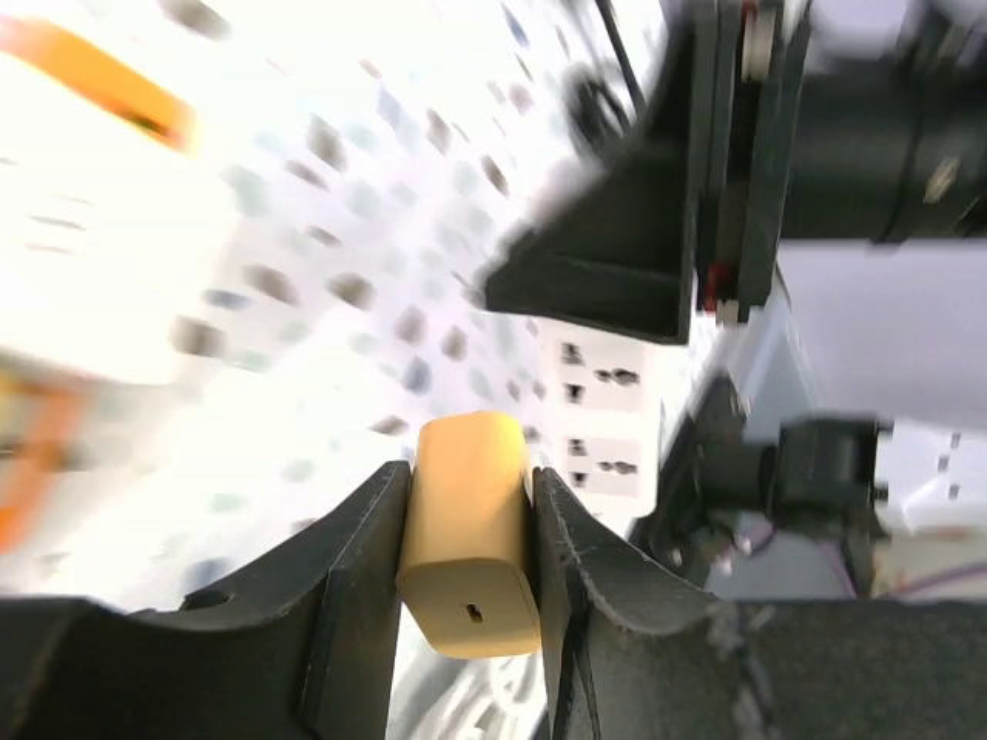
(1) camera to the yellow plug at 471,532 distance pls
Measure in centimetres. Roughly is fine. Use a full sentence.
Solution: Measured from the camera, the yellow plug at 471,532 is 12 centimetres away.
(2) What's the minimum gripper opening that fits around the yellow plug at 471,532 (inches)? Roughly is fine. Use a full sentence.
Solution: The physical width of the yellow plug at 471,532 comes out to 1 inch.
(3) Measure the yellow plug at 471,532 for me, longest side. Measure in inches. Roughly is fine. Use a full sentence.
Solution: The longest side of the yellow plug at 471,532 is approximately 2 inches.
